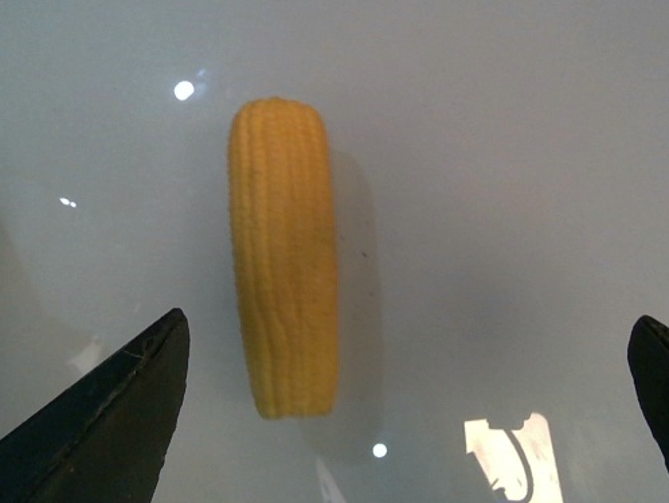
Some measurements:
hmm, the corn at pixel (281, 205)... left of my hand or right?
It's left for the corn at pixel (281, 205).
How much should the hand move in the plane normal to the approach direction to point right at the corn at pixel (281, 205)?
It's 4.1 centimeters to the left and 3.4 centimeters down in the gripper's frame.
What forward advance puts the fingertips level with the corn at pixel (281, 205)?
Around 10.9 centimeters to go.
